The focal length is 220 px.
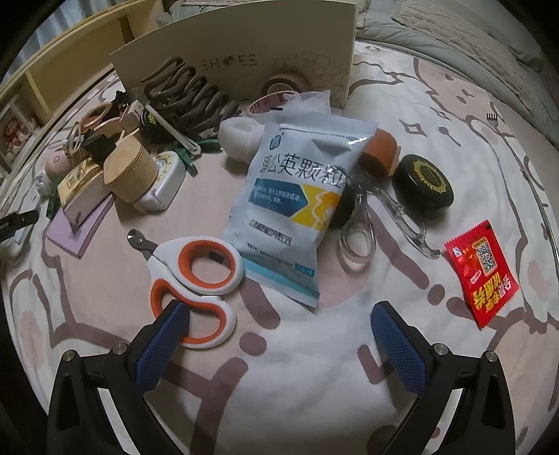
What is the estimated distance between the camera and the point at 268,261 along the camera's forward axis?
0.329 feet

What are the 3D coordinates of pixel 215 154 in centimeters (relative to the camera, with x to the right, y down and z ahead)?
(-4.9, -6.3, 14.4)

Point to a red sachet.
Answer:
(482, 271)

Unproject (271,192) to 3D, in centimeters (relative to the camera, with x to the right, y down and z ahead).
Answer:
(-0.5, -2.2, 10.0)

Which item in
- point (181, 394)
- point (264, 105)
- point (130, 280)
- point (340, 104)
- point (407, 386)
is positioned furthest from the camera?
point (340, 104)

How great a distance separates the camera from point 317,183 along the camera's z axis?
86mm

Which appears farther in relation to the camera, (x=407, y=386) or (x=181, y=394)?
(x=181, y=394)

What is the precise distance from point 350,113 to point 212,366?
22.4 cm

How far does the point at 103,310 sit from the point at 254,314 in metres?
0.10

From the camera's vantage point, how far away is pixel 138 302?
10.1cm

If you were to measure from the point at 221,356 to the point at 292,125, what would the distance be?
4.72 inches

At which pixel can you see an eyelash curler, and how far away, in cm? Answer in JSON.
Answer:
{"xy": [363, 224], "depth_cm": 11.7}

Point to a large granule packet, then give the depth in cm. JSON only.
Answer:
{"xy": [297, 207], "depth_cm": 8.9}

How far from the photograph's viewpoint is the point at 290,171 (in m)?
0.09

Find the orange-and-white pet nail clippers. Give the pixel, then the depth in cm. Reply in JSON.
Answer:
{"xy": [196, 277], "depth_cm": 10.6}

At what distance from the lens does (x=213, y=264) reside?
11.2cm

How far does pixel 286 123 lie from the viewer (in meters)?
0.10

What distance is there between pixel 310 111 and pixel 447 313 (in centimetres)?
13.7

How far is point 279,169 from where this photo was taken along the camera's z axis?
0.10m

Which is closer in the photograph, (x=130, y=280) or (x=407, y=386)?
(x=407, y=386)

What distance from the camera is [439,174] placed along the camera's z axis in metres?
0.12

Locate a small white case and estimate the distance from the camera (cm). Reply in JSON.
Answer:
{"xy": [164, 186], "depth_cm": 12.1}
